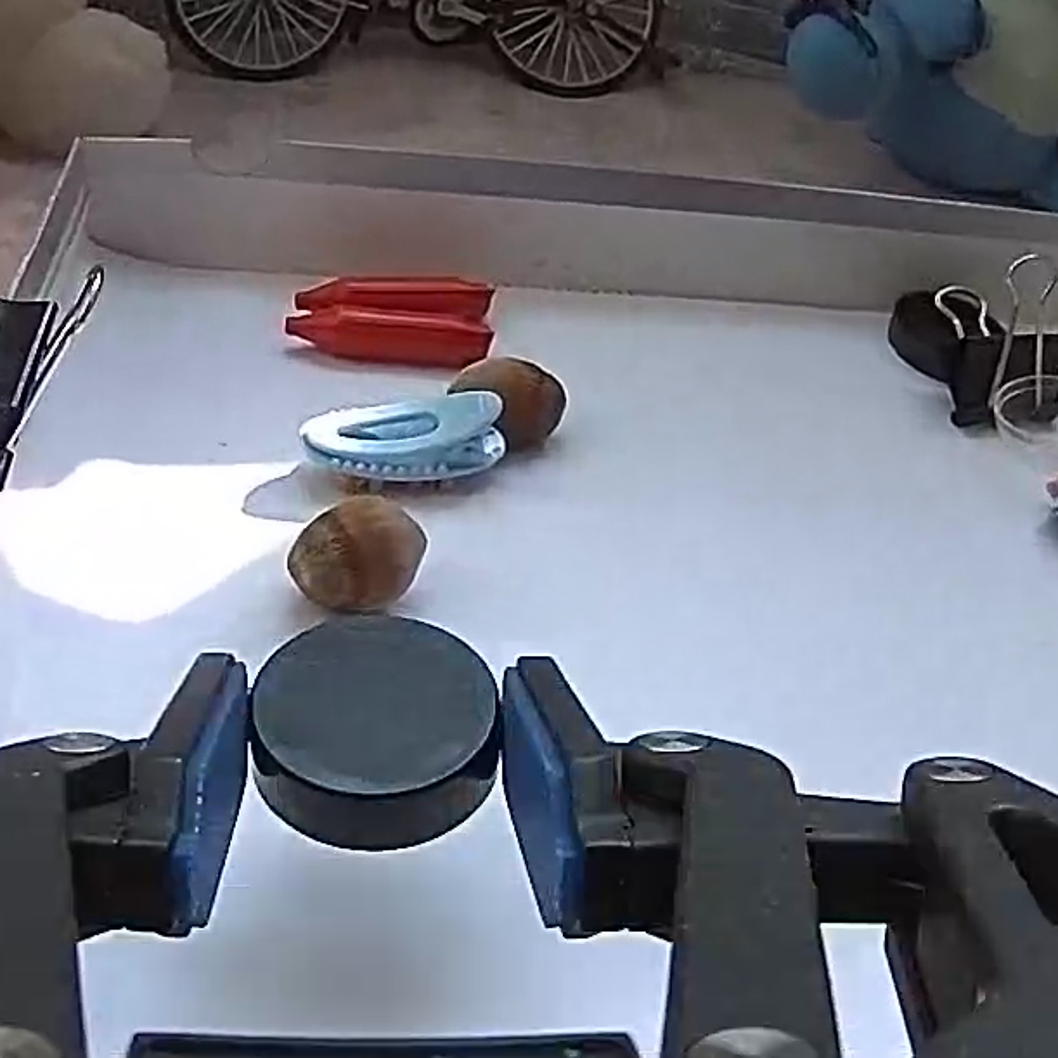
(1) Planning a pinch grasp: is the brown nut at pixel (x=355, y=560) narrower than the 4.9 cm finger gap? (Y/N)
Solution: Y
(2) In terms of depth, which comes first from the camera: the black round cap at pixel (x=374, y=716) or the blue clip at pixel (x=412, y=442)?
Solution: black round cap
